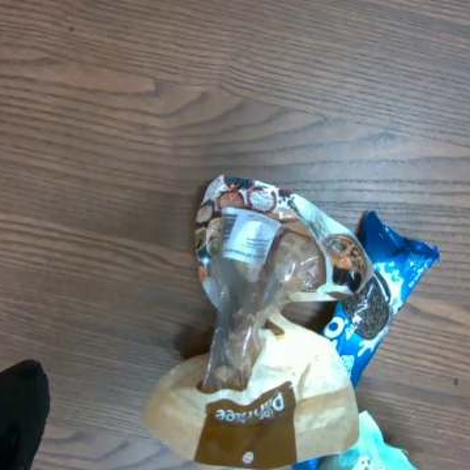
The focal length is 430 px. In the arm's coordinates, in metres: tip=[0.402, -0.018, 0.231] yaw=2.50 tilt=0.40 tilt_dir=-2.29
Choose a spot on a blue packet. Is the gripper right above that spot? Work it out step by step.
Blue packet: at (404, 256)
Where the gripper would land: (255, 271)
Gap right in the image ≈ 0.105 m
Gap up in the image ≈ 0.008 m
Image right, in the arm's axes = (cos(yaw), sin(yaw)) = (cos(2.50), sin(2.50)) = (-0.801, 0.598)
Image up, in the arm's axes = (-sin(yaw), cos(yaw)) = (-0.598, -0.801)
Move = gap right × image right + gap up × image up = 0.105 × (-0.801, 0.598) + 0.008 × (-0.598, -0.801) = (-0.089, 0.056) m
Target = tip + move = (0.402, -0.018) + (-0.089, 0.056) = (0.313, 0.038) m
Distance to move = √((-0.089)² + 0.056²) = 0.105 m
Lined up (within 0.02 m)? 0.105 ≥ 0.02, so no
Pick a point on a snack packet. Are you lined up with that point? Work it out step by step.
Snack packet: at (251, 409)
Where the gripper would land: (255, 271)
Gap right in the image ≈ -0.003 m
Gap up in the image ≈ -0.097 m
Image right, in the arm's axes = (cos(yaw), sin(yaw)) = (cos(2.50), sin(2.50)) = (-0.801, 0.598)
Image up, in the arm's axes = (-sin(yaw), cos(yaw)) = (-0.598, -0.801)
Move = gap right × image right + gap up × image up = -0.003 × (-0.801, 0.598) + (-0.097) × (-0.598, -0.801) = (0.060, 0.076) m
Target = tip + move = (0.402, -0.018) + (0.060, 0.076) = (0.462, 0.058) m
Distance to move = √(0.060² + 0.076²) = 0.097 m
Lined up (within 0.02 m)? 0.097 ≥ 0.02, so no
